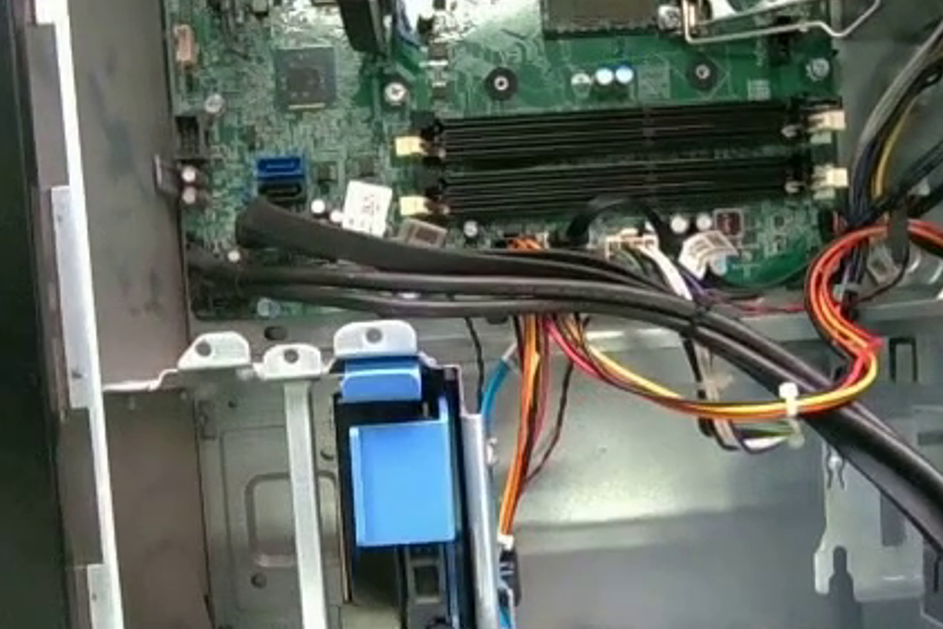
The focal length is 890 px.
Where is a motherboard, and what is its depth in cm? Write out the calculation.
Location: (426, 50)
Endpoints: (171, 70), (834, 70)
Span in pixels = 834 - 171 = 663 px
Actual span ~ 24.5 cm
Distance = focal length * actual span / span in pixels = 890 * 24.5 / 663 = 32.9 cm
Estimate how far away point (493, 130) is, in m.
0.32
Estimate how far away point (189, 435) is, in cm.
32.8
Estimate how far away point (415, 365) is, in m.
0.19
